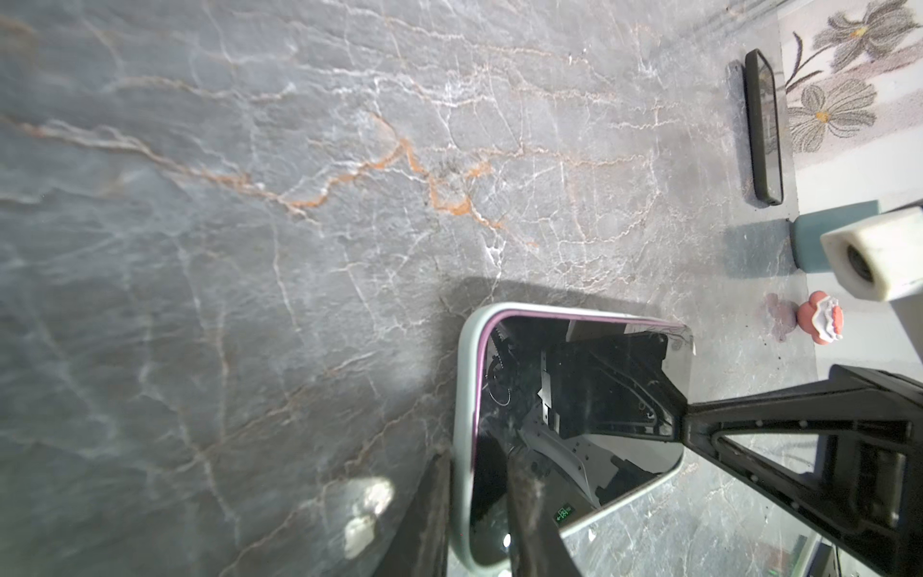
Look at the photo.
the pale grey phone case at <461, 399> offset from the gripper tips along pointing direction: 13 mm
